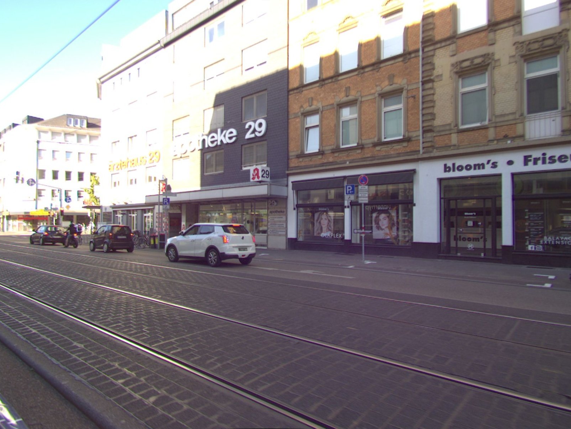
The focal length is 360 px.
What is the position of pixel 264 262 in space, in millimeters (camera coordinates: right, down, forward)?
(-919, 2035, 15458)

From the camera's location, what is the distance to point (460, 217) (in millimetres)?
18666

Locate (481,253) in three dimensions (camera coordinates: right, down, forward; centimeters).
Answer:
(909, 174, 1705)

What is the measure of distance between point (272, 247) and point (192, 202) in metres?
6.51

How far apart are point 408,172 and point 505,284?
700 centimetres

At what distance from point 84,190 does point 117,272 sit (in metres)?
54.6

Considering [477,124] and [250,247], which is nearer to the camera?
[250,247]

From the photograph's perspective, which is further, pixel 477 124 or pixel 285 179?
pixel 285 179

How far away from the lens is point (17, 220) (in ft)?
180

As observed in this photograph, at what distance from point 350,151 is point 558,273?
9635mm

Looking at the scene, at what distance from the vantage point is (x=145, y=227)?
31.1 metres

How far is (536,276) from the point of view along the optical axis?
11053mm

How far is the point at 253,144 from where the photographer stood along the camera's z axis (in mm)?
22290

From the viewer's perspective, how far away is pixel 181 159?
2702cm

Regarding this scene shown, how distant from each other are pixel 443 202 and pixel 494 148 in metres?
2.90

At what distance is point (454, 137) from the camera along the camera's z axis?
14844mm

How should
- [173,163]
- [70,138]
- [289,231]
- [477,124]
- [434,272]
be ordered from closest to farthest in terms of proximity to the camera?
[434,272] < [477,124] < [289,231] < [173,163] < [70,138]

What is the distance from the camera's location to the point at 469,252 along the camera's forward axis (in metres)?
17.4

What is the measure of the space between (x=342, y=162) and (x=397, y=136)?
287 cm

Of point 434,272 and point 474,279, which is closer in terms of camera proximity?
point 474,279

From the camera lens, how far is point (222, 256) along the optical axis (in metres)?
12.3

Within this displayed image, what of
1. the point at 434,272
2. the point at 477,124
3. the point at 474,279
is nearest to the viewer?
the point at 474,279

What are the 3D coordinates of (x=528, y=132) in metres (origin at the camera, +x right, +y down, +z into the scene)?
(8.88, -2.94, 13.50)
